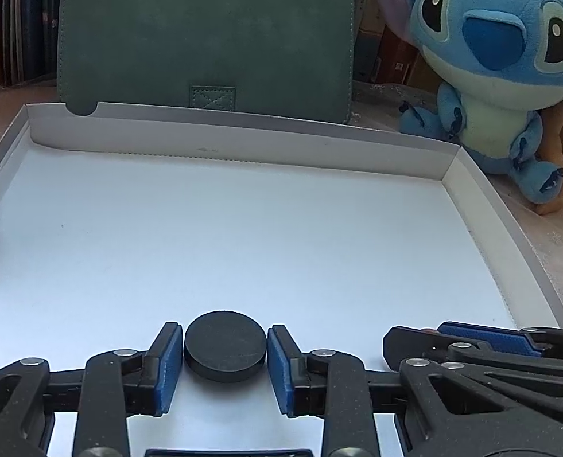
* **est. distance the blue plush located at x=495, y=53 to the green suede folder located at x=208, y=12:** 20 cm
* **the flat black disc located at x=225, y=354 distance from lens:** 16 cm
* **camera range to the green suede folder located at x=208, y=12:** 26 cm
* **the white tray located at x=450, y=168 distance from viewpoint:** 30 cm
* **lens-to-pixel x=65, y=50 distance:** 24 cm
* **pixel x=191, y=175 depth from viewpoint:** 25 cm
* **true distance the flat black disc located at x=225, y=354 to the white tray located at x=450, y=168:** 22 cm
